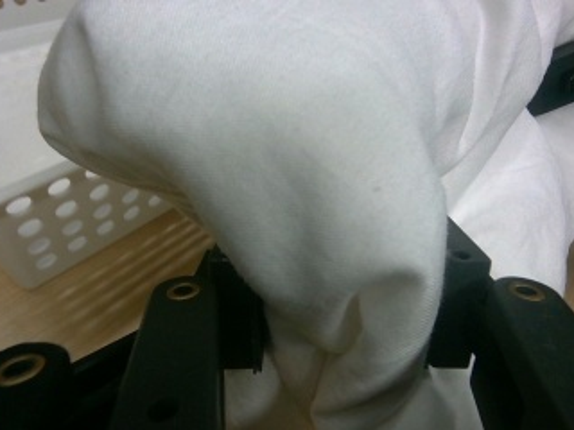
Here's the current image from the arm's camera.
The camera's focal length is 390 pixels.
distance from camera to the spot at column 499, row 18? approximately 9.5 cm
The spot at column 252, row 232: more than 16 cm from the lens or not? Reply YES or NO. NO
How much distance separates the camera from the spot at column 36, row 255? approximately 17.3 cm
